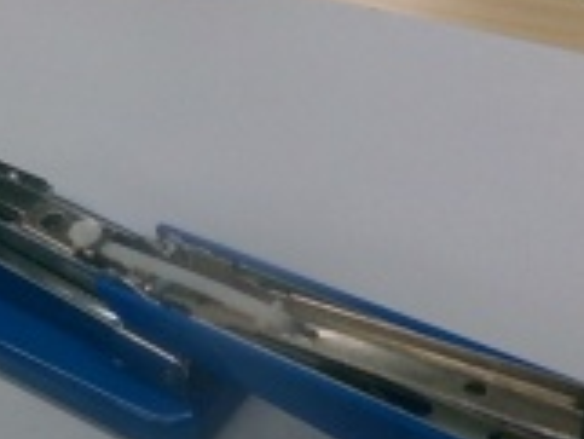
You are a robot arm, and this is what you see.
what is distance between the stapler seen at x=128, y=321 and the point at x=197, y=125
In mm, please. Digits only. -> 120
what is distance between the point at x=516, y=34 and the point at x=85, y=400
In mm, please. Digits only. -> 277
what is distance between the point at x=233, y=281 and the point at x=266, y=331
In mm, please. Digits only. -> 17
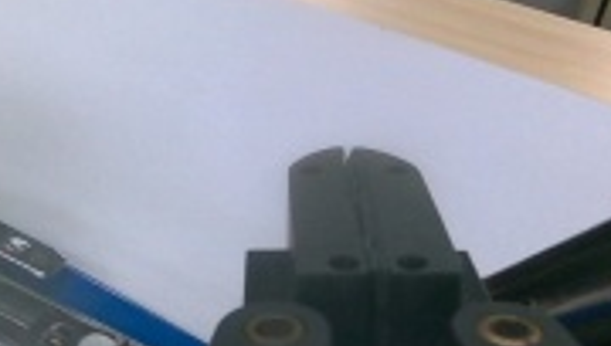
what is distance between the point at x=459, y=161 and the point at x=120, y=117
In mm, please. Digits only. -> 117
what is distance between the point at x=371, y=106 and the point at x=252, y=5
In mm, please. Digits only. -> 83
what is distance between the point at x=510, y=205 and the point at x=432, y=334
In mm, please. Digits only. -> 167
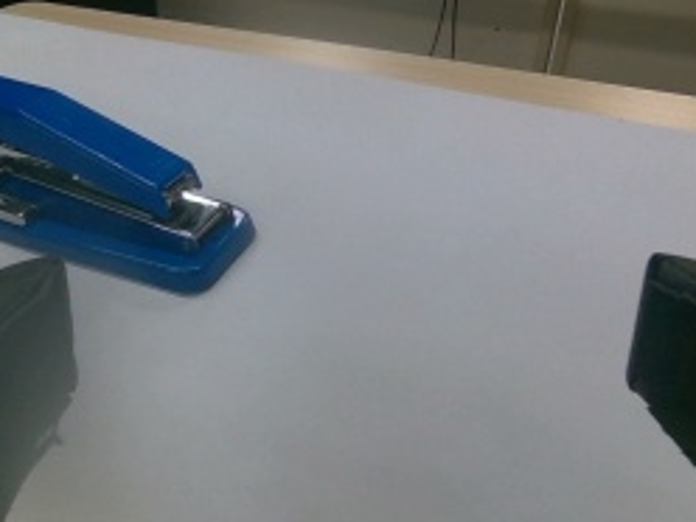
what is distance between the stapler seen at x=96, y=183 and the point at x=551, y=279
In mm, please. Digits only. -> 178
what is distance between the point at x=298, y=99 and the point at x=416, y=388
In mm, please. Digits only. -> 221
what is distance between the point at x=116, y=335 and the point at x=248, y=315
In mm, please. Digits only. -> 47
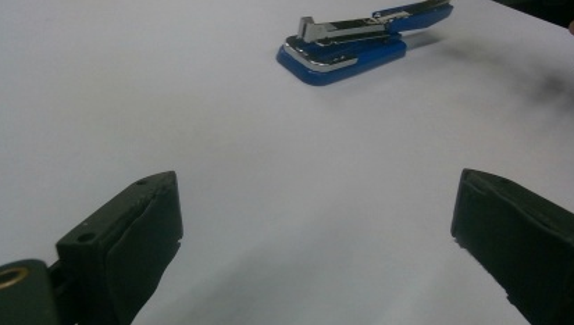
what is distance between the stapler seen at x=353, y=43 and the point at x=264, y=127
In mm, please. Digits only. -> 128
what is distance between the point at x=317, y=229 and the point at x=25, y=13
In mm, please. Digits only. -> 304
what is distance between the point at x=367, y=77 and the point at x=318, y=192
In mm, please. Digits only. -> 143
